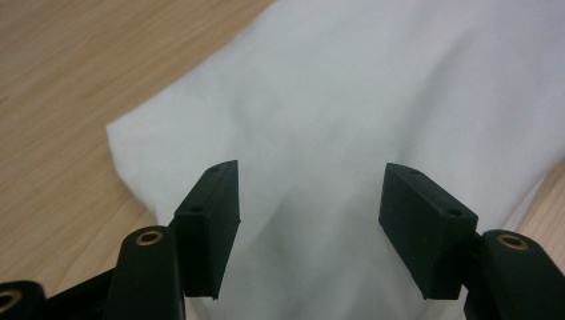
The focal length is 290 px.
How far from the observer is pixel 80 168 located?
0.160m

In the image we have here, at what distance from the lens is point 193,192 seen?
8.0 centimetres

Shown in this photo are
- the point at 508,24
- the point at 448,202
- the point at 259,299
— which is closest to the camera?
the point at 448,202

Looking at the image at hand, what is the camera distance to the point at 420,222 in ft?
0.251

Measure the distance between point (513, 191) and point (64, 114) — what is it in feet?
0.823

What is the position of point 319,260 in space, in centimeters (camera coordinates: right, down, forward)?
(1.5, 4.0, 11.5)

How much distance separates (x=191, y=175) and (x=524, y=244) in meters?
0.129

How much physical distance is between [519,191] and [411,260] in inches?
2.90

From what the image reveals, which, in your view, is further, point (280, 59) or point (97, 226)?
point (280, 59)

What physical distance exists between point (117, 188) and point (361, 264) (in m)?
0.124

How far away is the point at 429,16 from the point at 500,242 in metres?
0.164

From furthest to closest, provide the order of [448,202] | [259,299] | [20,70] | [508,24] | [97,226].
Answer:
[20,70]
[508,24]
[97,226]
[259,299]
[448,202]

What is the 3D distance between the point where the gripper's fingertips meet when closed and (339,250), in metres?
0.032

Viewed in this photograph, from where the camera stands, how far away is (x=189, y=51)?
201 millimetres

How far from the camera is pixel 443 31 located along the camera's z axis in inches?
6.73

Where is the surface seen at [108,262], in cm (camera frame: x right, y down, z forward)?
(-7.8, 4.6, 12.9)

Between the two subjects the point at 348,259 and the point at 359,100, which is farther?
the point at 359,100

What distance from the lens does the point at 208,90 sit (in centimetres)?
17.7

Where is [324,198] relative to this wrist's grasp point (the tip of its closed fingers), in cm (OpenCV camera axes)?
(0.9, 0.9, 1.5)

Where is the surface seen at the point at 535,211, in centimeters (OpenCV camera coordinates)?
(10.0, 2.0, 11.3)

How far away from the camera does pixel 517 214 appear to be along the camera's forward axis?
11.3 centimetres

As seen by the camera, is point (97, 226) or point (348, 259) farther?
point (97, 226)

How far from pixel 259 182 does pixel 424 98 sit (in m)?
0.094

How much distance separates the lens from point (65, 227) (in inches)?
5.58

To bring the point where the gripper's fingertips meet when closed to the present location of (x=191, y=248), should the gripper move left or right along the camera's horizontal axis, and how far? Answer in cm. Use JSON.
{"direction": "left", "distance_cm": 3.2}

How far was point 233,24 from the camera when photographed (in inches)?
8.30

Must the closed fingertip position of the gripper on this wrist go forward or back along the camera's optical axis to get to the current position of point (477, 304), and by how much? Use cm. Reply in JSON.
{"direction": "back", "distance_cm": 5.1}
